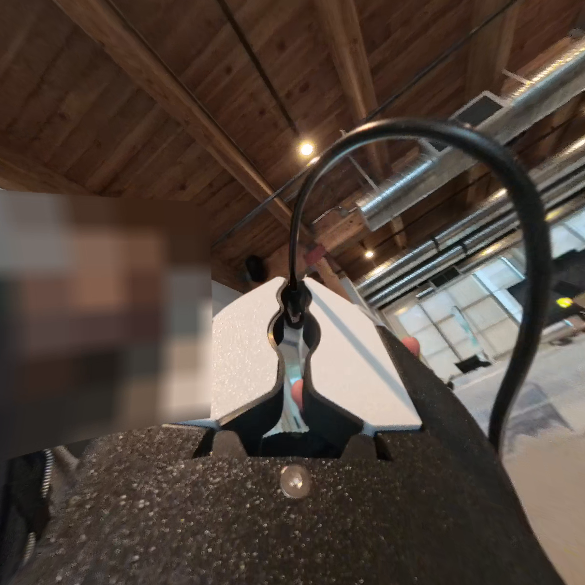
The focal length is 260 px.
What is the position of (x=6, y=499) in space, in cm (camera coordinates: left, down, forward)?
(25.6, 18.5, 23.2)

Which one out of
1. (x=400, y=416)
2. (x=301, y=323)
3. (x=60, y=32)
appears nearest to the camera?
(x=400, y=416)

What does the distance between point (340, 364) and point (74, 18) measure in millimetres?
2203

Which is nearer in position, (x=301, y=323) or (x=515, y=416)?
(x=301, y=323)

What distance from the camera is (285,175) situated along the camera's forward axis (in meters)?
3.038

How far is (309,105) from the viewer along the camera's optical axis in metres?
2.514

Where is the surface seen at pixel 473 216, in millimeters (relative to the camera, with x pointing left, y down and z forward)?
(-3062, -1287, 4458)

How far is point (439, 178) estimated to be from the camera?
9.094ft

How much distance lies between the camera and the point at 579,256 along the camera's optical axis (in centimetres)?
482.5

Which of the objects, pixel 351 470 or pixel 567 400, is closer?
pixel 351 470

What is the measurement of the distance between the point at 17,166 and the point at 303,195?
2822 mm

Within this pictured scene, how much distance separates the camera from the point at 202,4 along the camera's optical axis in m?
1.756

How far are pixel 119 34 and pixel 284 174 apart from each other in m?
1.778

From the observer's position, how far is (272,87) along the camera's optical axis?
2.261 m

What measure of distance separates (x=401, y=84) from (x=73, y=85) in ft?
9.197

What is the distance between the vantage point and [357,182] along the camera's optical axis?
356.7 cm

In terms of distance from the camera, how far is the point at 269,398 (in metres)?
0.069

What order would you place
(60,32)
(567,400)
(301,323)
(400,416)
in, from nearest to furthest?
(400,416) → (301,323) → (567,400) → (60,32)

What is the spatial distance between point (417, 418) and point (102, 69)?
2.673 m

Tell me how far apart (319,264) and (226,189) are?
5.030 feet

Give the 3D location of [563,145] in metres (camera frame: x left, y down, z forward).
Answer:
(-4.457, -2.410, 4.348)

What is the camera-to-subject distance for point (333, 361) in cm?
8.1

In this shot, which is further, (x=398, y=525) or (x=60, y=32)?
(x=60, y=32)
